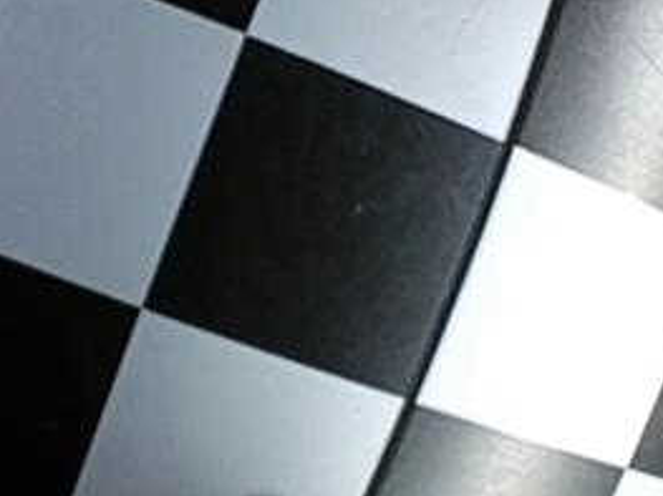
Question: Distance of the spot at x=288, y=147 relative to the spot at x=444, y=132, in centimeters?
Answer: My estimate is 1.8 centimeters.

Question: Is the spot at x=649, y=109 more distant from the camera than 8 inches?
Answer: no

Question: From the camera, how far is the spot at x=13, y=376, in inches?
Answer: About 3.5 inches.

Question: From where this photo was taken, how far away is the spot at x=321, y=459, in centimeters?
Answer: Its depth is about 9.7 centimeters.

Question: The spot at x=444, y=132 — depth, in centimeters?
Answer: Somewhere near 9.6 centimeters.

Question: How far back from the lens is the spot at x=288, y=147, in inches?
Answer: Its depth is about 3.6 inches.

